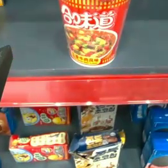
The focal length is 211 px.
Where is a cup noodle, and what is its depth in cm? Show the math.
Position in the image: (93, 15)
Edge pixels: (60, 3), (124, 24)
Apparent span = √((124 - 60)² + (24 - 3)²) = 67 px
Real span ≈ 7.1 cm
Depth = focal length · real span / apparent span = 211 · 7.1 / 67 = 22.4 cm
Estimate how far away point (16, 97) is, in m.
0.255
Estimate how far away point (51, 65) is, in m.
0.258
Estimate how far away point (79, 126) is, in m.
0.606
